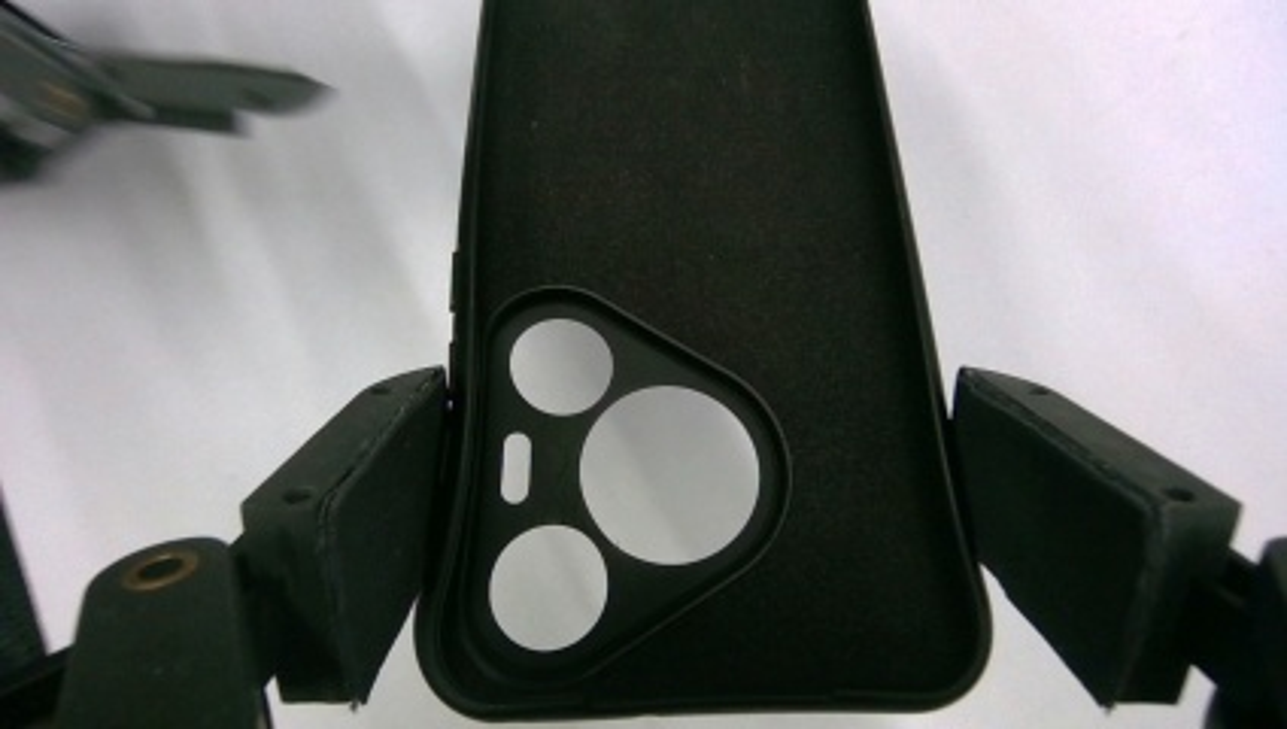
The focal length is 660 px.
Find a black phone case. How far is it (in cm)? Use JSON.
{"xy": [684, 211], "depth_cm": 12.4}
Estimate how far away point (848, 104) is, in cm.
14.3
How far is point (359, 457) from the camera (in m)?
0.07
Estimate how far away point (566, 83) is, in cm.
13.8
